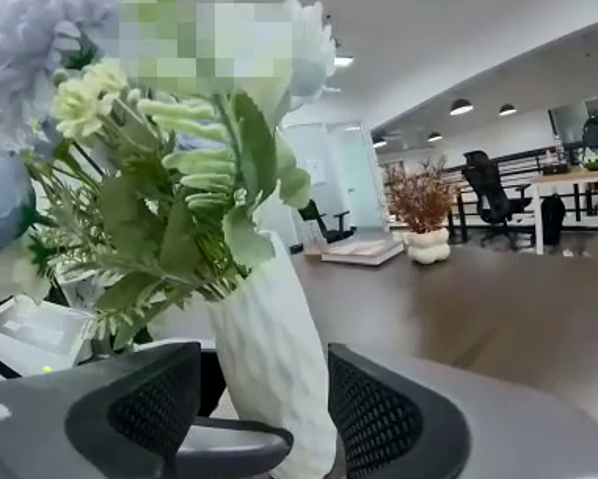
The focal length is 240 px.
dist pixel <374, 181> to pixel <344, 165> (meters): 0.71
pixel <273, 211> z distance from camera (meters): 3.68
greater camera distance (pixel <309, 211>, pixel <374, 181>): pixel <374, 181>
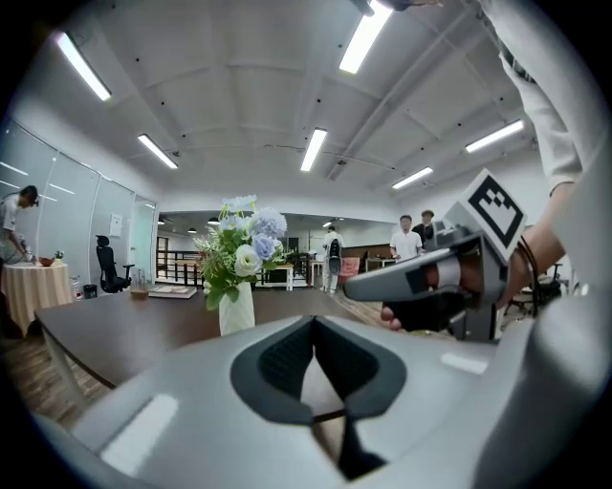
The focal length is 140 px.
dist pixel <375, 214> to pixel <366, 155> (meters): 1.99
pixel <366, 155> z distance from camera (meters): 3.12
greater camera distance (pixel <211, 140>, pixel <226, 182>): pixel <226, 182>
